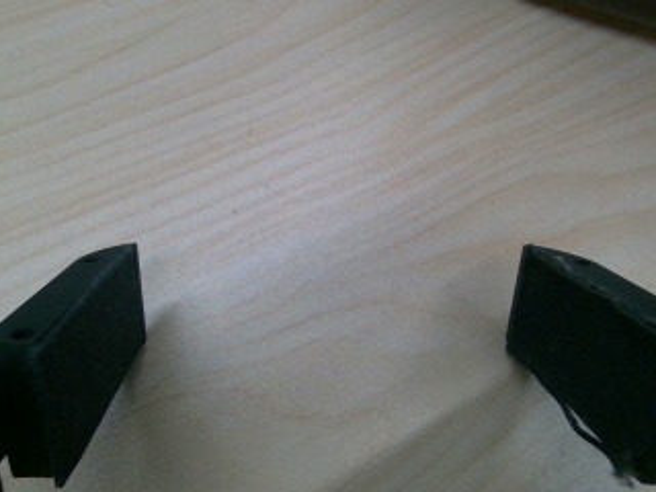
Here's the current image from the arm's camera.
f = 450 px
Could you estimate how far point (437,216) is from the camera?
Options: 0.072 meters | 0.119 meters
0.119 meters
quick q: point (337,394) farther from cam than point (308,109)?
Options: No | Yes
No
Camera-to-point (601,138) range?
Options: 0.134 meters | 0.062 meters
0.134 meters
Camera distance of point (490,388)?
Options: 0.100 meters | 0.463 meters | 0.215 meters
0.100 meters
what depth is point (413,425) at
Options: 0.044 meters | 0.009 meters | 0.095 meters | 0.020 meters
0.095 meters
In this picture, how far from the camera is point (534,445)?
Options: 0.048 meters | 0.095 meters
0.095 meters
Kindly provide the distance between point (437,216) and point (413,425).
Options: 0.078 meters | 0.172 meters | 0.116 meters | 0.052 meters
0.052 meters
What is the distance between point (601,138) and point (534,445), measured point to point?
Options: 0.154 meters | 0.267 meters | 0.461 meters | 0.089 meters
0.089 meters
